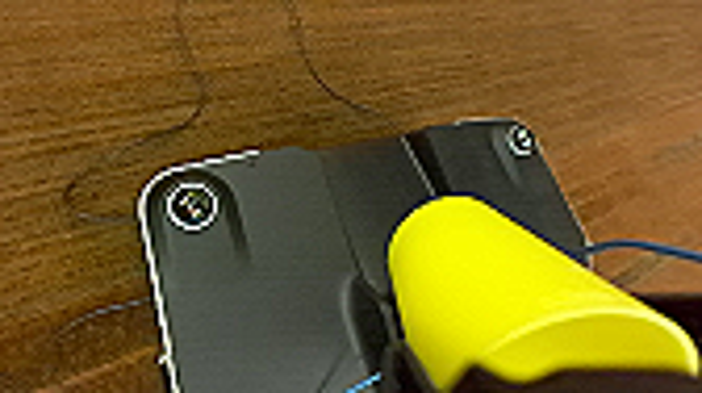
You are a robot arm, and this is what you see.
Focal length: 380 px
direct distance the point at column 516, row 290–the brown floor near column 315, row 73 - 81.4 centimetres
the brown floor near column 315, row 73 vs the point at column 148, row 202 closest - the point at column 148, row 202
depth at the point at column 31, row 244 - 60.9 centimetres
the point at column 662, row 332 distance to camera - 12.7 centimetres
